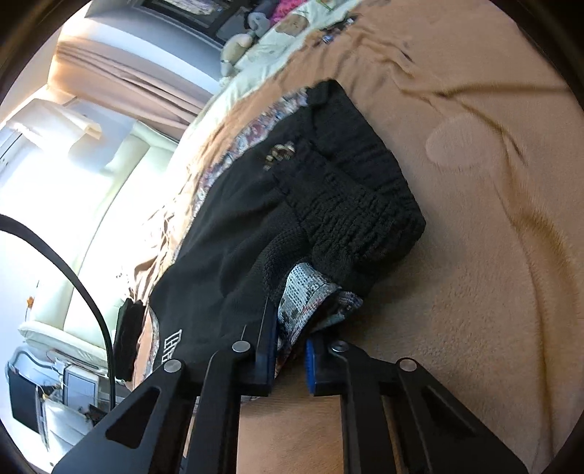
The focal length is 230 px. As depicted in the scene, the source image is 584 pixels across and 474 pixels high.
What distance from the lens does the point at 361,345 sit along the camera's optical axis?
11.3 cm

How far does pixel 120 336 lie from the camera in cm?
54.5

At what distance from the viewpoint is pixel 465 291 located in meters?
0.084

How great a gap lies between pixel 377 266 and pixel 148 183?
5.527 feet

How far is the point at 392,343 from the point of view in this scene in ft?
0.332

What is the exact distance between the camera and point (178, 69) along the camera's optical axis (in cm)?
116.9

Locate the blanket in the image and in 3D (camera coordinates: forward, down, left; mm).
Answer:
[474, 291], at (80, 19, -85)

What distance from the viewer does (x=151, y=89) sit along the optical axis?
3.837 ft

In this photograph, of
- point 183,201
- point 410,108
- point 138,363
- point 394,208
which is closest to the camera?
point 394,208

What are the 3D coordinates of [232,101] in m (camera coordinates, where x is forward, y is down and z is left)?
(0.845, -0.640, 0.236)

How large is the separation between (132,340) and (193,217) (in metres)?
0.432

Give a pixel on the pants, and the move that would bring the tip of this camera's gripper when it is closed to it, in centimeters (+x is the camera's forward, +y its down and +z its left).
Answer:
(255,204), offset (6.1, -7.4, 2.7)

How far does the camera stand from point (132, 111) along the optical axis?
4.258 ft

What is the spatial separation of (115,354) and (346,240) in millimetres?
745

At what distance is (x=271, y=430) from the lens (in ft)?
0.400

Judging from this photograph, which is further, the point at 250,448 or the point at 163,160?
the point at 163,160

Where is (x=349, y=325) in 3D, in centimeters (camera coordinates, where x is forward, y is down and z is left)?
(12.4, 4.2, -3.4)

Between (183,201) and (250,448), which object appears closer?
(250,448)

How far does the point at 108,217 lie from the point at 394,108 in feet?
4.847

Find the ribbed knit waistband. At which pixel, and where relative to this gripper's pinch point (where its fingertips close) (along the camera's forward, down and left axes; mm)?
[357, 204], offset (-13, -60, -35)
